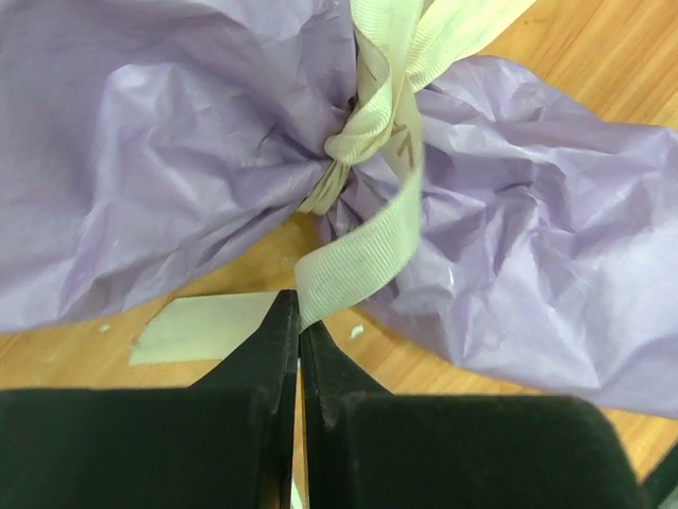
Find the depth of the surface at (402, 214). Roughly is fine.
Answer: 11cm from the camera.
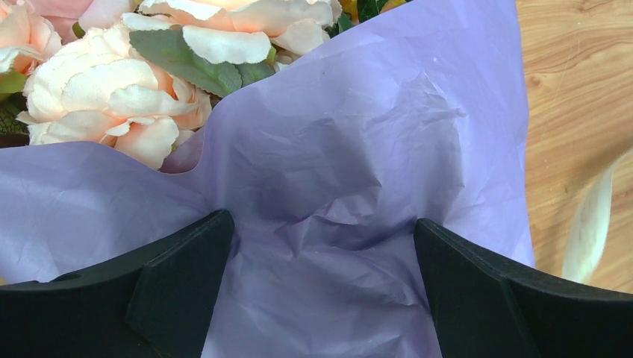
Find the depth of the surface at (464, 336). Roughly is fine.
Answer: 10cm from the camera.
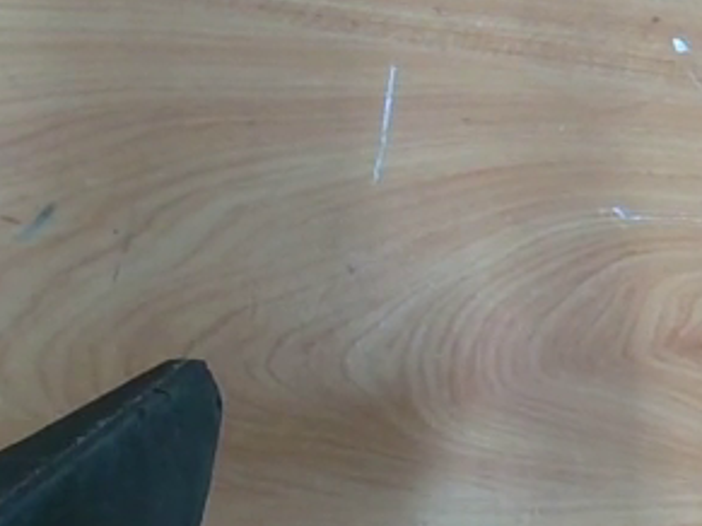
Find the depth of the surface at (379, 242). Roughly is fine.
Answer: 20cm from the camera.
